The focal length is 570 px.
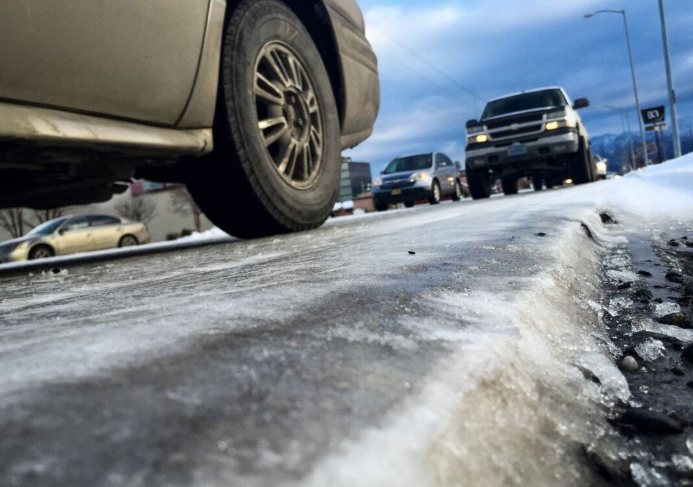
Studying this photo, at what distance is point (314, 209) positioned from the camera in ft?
10.3

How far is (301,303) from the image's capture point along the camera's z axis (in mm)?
845

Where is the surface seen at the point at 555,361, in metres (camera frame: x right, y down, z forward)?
(0.27, 0.15, 0.73)

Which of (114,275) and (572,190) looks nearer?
(114,275)

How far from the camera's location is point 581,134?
883cm

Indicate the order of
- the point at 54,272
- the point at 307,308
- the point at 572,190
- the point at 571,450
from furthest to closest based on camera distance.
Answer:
1. the point at 572,190
2. the point at 54,272
3. the point at 307,308
4. the point at 571,450

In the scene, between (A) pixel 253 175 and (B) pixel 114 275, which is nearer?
(B) pixel 114 275

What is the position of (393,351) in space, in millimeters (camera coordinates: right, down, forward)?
(50, 114, 604)

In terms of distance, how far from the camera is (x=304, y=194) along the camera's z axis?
309cm

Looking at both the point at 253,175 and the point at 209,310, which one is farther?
the point at 253,175

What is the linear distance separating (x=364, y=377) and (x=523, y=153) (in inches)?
331

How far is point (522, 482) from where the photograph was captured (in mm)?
476

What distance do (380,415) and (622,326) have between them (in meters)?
0.77

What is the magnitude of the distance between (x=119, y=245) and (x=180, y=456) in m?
16.6

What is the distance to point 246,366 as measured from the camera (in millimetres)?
542

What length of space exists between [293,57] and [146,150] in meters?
1.10

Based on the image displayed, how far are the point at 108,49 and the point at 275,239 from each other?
1.17 m

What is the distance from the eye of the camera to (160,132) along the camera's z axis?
7.40 ft

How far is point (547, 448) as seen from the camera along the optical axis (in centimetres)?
54

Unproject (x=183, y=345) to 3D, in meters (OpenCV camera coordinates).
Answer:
(-0.17, 0.11, 0.61)

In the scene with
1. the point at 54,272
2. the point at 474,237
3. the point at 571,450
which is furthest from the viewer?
the point at 54,272

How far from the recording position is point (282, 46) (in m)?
2.90

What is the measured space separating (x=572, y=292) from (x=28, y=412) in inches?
38.3
